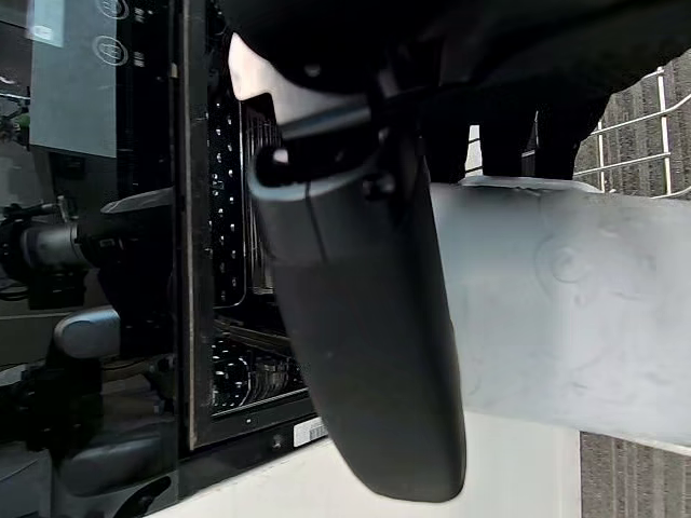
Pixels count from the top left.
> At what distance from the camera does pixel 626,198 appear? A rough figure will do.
8 cm.
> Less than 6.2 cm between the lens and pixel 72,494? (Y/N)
N.
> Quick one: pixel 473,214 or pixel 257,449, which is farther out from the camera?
Pixel 257,449.
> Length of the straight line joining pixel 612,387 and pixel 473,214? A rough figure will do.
5 cm.
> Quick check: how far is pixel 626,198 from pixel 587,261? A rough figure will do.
2 cm.
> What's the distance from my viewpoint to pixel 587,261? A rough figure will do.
8 cm.
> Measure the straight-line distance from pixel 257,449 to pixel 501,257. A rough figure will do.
26 cm.
